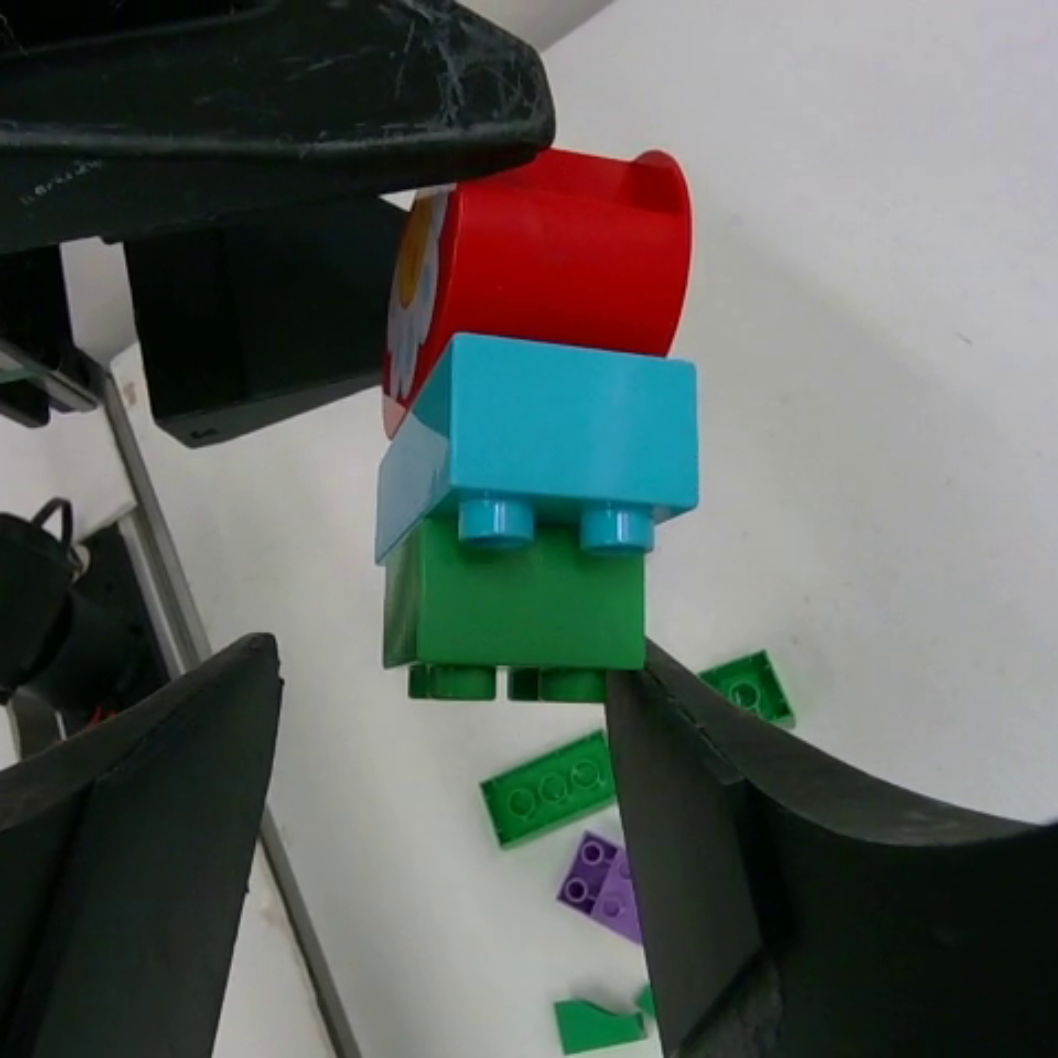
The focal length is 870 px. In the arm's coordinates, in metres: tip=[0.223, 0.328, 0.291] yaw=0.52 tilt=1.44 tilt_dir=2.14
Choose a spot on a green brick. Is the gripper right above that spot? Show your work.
Green brick: at (558, 787)
Spot straight below the gripper: (441, 647)
Offset right in the image ≈ -0.045 m (measured in the arm's xy plane; from this camera angle, the point appears right of the landing spot)
Offset up in the image ≈ 0.048 m (measured in the arm's xy plane; from this camera angle, the point appears below the landing spot)
Image right, in the arm's axes = (cos(yaw), sin(yaw)) = (cos(0.52), sin(0.52)) = (0.868, 0.497)
Image up, in the arm's axes = (-sin(yaw), cos(yaw)) = (-0.497, 0.868)
Move = offset right × image right + offset up × image up = -0.045 × (0.868, 0.497) + 0.048 × (-0.497, 0.868) = (-0.063, 0.019) m
New position = tip + move = (0.223, 0.328) + (-0.063, 0.019) = (0.160, 0.347) m
Length of the move = √((-0.063)² + 0.019²) = 0.066 m
Lined up (within 0.02 m)? 0.066 ≥ 0.02, so no
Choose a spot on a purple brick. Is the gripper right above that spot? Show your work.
Purple brick: at (596, 849)
Spot straight below the gripper: (441, 647)
Offset right in the image ≈ -0.028 m (measured in the arm's xy plane; from this camera angle, the point appears right of the landing spot)
Offset up in the image ≈ 0.017 m (measured in the arm's xy plane; from this camera angle, the point appears below the landing spot)
Image right, in the arm's axes = (cos(yaw), sin(yaw)) = (cos(0.52), sin(0.52)) = (0.868, 0.497)
Image up, in the arm's axes = (-sin(yaw), cos(yaw)) = (-0.497, 0.868)
Move = offset right × image right + offset up × image up = -0.028 × (0.868, 0.497) + 0.017 × (-0.497, 0.868) = (-0.033, 0.001) m
New position = tip + move = (0.223, 0.328) + (-0.033, 0.001) = (0.190, 0.329) m
Length of the move = √((-0.033)² + 0.001²) = 0.033 m
Lined up (within 0.02 m)? 0.033 ≥ 0.02, so no
